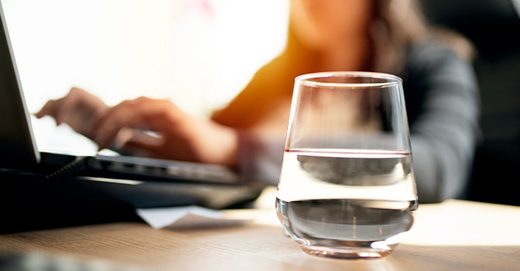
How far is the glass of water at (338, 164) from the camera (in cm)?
23.8
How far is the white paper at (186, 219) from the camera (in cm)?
39.4
